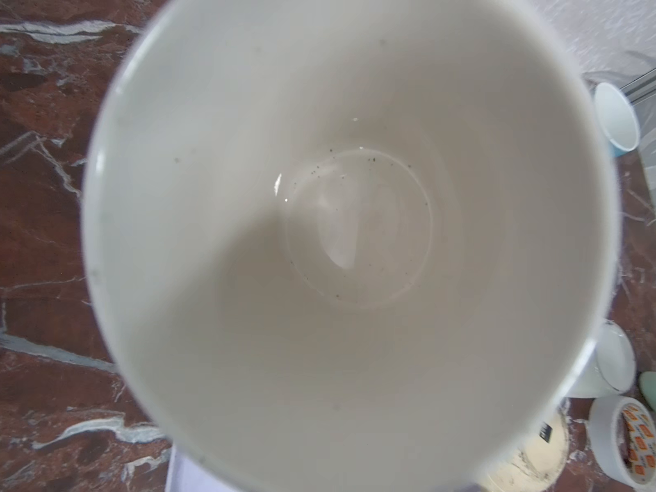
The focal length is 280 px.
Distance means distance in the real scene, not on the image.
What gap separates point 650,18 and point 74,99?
0.81 meters

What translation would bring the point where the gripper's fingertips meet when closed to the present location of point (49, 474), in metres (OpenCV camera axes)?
(-0.179, 0.084, 0.089)

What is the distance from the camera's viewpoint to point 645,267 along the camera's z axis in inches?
17.44

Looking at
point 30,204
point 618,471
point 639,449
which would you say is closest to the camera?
point 30,204

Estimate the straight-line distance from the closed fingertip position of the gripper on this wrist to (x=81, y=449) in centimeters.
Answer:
20.5

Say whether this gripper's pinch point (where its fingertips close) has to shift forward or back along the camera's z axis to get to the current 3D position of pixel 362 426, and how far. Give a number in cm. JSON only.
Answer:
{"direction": "back", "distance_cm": 2.3}

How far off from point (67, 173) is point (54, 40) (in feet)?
0.36

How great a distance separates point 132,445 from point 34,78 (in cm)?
26.8

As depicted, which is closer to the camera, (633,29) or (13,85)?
(13,85)

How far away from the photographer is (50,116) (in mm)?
224

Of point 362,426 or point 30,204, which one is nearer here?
point 362,426

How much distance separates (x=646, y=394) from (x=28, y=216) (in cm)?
71.8

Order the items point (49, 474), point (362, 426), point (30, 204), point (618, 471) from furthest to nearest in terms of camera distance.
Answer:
point (618, 471)
point (30, 204)
point (49, 474)
point (362, 426)

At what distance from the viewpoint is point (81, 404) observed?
0.20 meters

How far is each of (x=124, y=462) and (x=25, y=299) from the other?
12.3 centimetres

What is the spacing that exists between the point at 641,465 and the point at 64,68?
0.73 meters

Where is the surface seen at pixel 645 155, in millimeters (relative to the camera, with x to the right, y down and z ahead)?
(673, -180, 550)

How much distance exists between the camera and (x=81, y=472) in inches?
7.40

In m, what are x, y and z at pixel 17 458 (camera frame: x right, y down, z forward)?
(-0.191, 0.123, 0.181)

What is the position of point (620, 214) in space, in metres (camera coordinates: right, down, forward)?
(0.508, -0.051, 0.452)

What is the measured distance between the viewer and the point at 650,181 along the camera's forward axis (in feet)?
1.77

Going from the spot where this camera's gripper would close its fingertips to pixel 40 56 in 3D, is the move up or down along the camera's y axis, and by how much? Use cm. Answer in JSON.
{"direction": "up", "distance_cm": 19.1}

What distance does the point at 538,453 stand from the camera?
19.1 cm

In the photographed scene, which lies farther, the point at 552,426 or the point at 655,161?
the point at 655,161

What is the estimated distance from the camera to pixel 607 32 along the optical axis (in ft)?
1.51

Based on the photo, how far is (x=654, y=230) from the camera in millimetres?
476

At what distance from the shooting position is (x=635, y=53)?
0.50m
